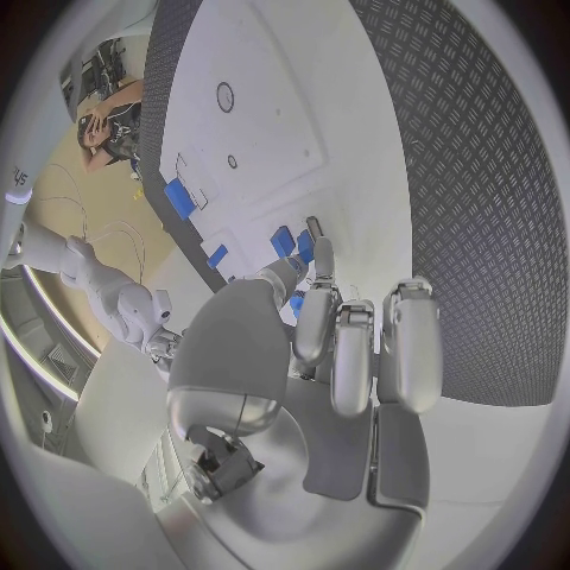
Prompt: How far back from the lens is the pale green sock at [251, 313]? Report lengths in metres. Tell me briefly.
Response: This image doesn't seem to have a pale green sock in it.

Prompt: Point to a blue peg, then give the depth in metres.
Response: [285, 241], 0.153 meters

